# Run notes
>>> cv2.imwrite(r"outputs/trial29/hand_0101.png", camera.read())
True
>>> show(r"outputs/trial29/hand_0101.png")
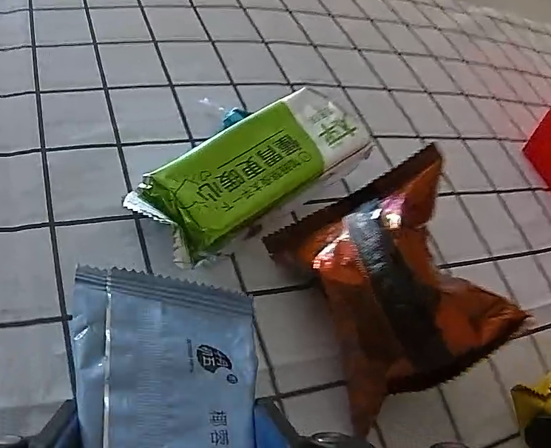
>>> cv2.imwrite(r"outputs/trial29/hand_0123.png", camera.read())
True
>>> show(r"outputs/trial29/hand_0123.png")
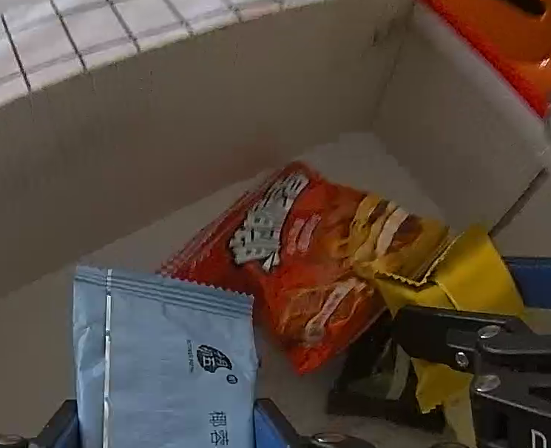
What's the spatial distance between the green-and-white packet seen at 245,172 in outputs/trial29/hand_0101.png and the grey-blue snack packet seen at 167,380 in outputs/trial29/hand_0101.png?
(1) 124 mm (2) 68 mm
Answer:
(1)
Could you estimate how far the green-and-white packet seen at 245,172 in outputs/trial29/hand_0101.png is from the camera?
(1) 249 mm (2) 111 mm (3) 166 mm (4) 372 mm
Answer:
(1)
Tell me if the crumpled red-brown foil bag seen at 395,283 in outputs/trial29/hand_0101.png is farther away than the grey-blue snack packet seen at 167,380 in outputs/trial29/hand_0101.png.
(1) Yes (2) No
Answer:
(1)
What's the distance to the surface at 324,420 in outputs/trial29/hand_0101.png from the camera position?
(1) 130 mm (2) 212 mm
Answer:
(2)
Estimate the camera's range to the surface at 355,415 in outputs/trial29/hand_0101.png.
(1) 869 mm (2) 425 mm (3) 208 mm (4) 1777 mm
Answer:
(3)
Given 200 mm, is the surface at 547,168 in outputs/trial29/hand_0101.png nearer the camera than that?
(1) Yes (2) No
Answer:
(2)
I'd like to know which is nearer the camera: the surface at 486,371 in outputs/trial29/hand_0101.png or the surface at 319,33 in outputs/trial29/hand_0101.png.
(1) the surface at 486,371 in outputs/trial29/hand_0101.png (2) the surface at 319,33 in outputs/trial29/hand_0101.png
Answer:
(1)
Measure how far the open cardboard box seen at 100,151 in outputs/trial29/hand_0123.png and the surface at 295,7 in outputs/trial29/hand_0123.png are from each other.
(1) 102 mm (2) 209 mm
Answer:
(1)
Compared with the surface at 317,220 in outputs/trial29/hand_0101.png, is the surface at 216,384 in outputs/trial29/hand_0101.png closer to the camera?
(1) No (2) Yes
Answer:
(2)
